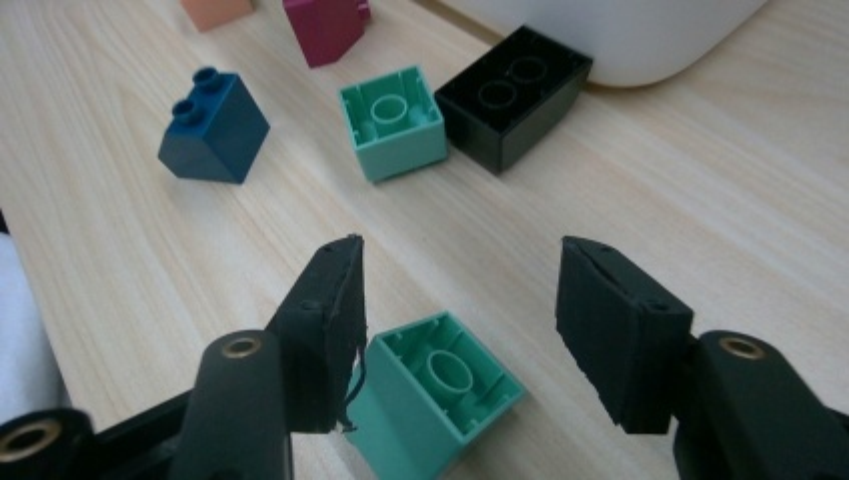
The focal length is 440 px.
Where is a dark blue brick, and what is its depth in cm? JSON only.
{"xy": [217, 133], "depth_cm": 15.6}
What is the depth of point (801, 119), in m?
0.155
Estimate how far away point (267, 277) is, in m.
0.152
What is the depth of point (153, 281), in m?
0.157
